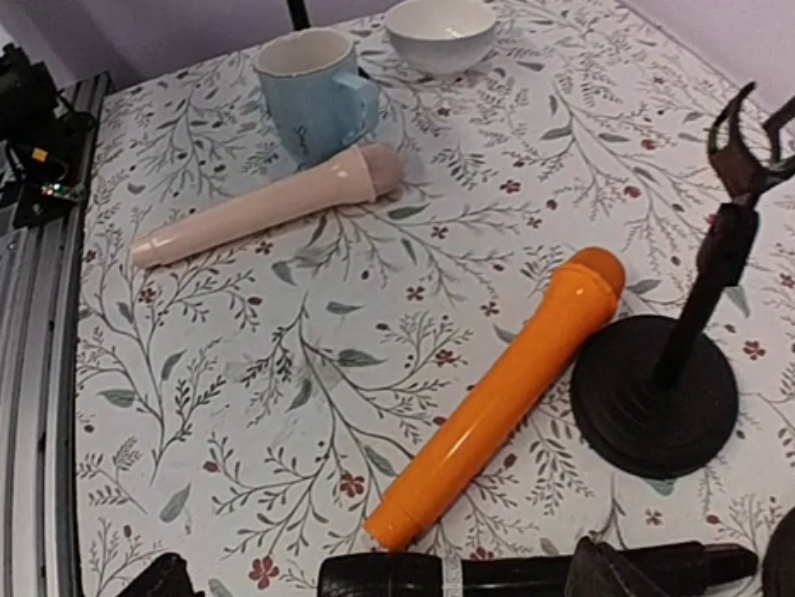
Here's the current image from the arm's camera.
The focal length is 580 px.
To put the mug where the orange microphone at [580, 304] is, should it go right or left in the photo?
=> right
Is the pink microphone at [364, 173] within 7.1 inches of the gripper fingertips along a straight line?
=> no
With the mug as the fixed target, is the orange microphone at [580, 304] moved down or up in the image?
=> up
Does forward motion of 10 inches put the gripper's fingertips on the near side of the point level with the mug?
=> yes
